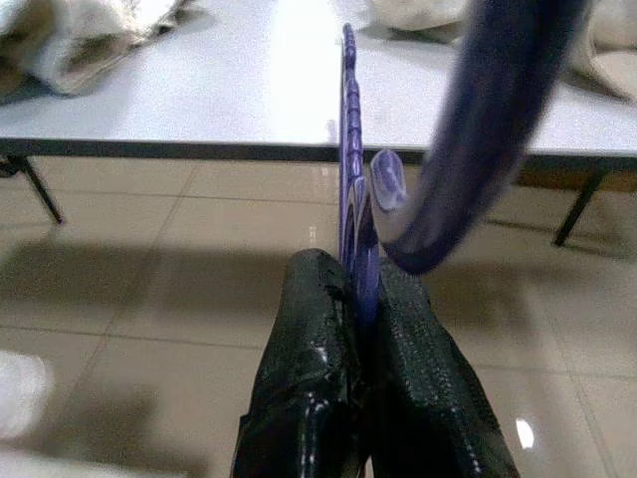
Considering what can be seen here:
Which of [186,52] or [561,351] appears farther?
[561,351]

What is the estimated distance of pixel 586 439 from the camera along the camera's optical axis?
0.770 meters

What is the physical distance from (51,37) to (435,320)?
36.1 cm

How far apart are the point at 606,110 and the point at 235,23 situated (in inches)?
15.38

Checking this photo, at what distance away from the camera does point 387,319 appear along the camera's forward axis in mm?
66

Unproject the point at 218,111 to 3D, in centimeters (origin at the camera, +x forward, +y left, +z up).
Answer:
(31.4, 7.8, 9.7)

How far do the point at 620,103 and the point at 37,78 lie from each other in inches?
18.16

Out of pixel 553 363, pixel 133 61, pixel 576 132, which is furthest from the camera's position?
pixel 553 363

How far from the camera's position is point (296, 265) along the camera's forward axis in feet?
0.260

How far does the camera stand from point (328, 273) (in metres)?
0.075

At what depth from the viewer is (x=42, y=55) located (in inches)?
12.23

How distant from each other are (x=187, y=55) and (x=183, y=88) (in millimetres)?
78

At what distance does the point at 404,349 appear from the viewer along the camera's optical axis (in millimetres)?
61

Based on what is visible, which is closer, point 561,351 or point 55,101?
point 55,101

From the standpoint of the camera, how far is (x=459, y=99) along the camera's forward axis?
0.050 meters

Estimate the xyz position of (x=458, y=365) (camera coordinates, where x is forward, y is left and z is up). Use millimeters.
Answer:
(61, -21, -20)

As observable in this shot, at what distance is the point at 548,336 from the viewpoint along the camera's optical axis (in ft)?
2.974

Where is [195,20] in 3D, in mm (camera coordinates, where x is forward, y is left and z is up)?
(481, 148, 257)

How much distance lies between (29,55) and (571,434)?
1002mm

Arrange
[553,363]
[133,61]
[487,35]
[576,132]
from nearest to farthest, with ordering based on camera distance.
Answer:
1. [487,35]
2. [576,132]
3. [133,61]
4. [553,363]

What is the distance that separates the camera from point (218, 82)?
355 mm

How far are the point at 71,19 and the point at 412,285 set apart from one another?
1.138 ft
